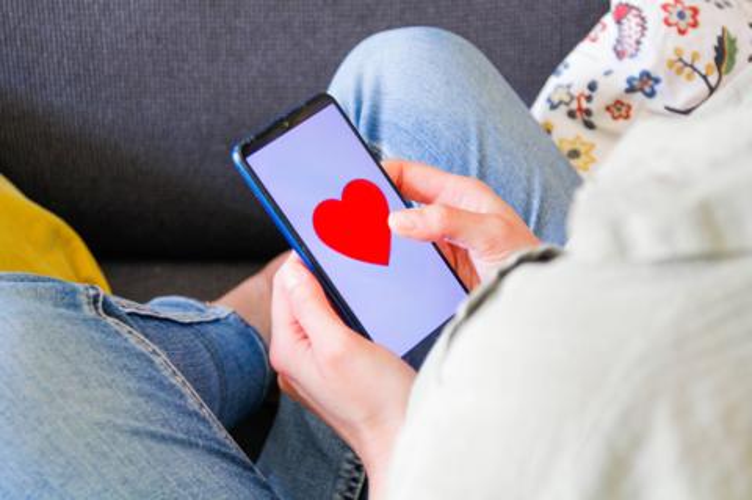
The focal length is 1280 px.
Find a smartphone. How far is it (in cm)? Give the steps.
Pixel: (350, 226)
Edges: (274, 123), (431, 342)
Size in the image = sqrt((431 - 274)**2 + (342 - 123)**2) = 269 px
Physical size ~ 14.3 cm
Distance from the camera = focal length * physical size / size in the image = 1280 * 14.3 / 269 = 68.0 cm
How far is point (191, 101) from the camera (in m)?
0.860
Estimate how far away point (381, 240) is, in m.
0.683
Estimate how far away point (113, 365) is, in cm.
65.1
